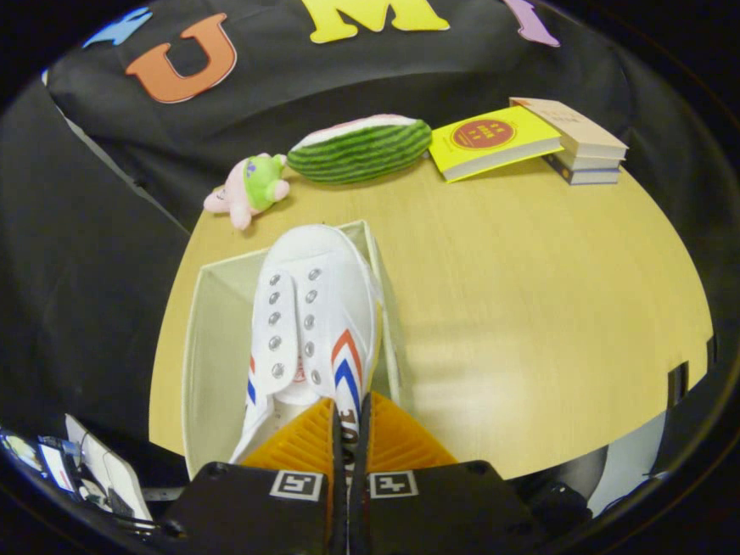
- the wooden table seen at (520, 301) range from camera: 35 centimeters.
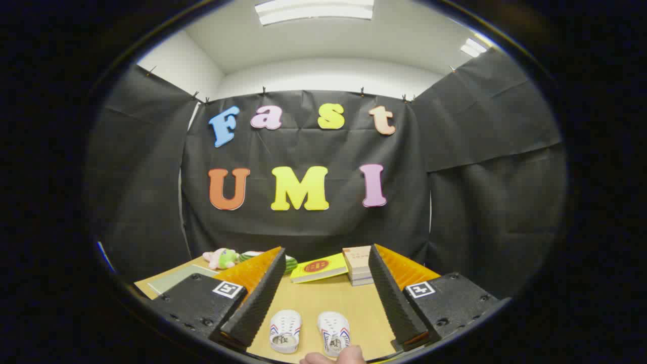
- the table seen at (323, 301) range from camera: 50 centimeters.
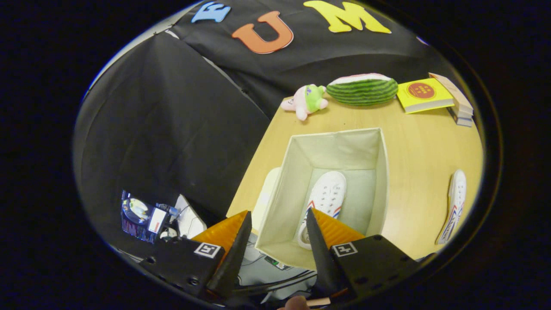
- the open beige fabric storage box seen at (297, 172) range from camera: 33 centimeters.
